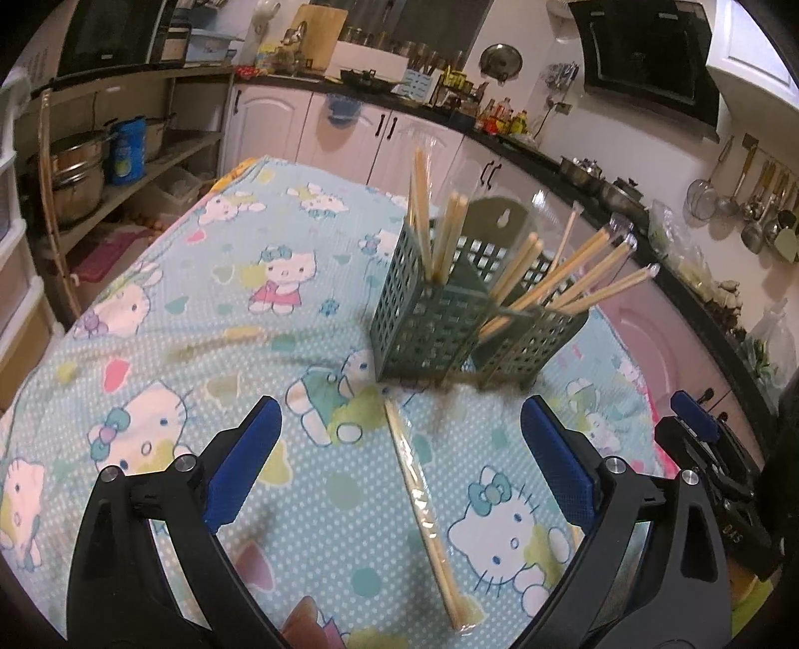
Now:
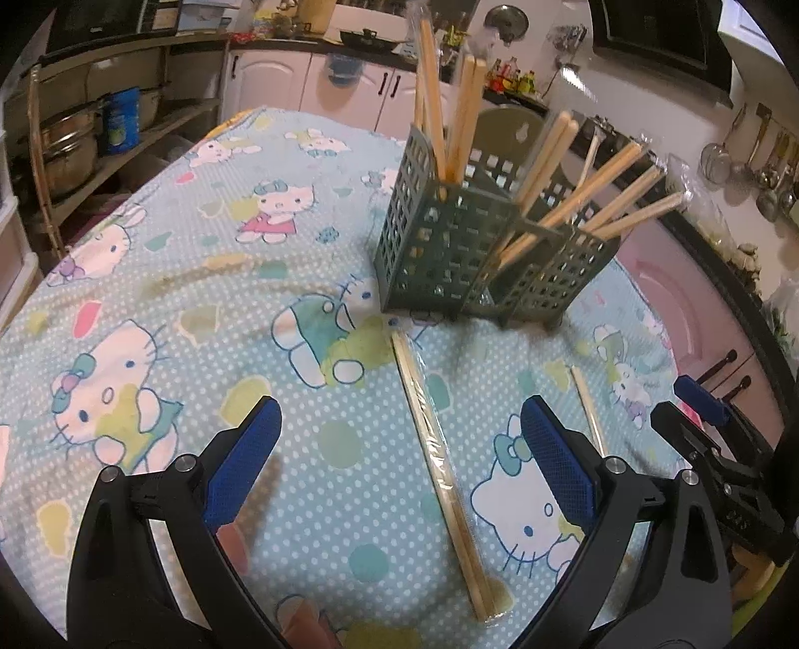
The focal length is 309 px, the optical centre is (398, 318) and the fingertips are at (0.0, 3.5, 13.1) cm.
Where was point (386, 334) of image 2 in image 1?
[380, 401]
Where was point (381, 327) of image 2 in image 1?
[376, 395]
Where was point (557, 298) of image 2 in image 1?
[531, 363]
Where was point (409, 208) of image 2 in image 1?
[401, 300]
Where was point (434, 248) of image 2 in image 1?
[421, 333]
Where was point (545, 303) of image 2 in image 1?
[520, 367]
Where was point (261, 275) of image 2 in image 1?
[274, 347]
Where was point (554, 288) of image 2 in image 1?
[527, 356]
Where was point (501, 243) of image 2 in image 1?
[479, 325]
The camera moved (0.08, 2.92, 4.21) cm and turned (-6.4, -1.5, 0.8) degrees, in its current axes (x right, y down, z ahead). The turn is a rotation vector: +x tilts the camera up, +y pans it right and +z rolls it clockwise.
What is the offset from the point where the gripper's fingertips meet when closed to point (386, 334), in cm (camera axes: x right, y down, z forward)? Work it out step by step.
Match in image 1: (380, 401)
Lens distortion: too large to triangulate
Estimated depth ≈ 20.9 cm
Right of the camera = (x - centre x) · depth / focal length = (386 - 398) · 20.9 / 309 = -0.8 cm
Down from the camera = (y - centre y) · depth / focal length = (334 - 318) · 20.9 / 309 = 1.1 cm
Offset = (right, down, depth) - fingertips = (-0.8, 1.1, 20.9) - (0.0, 3.5, 13.1) = (-0.8, -2.4, 7.8) cm
Between the fingers? no
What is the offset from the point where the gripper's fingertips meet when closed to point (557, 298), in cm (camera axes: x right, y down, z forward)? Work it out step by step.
Match in image 1: (531, 363)
Lens distortion: too large to triangulate
Estimated depth ≈ 24.8 cm
Right of the camera ≈ 14.1 cm
Down from the camera ≈ -1.8 cm
Offset = (right, down, depth) - fingertips = (14.1, -1.8, 24.8) - (0.0, 3.5, 13.1) = (14.1, -5.3, 11.7) cm
Between the fingers? no
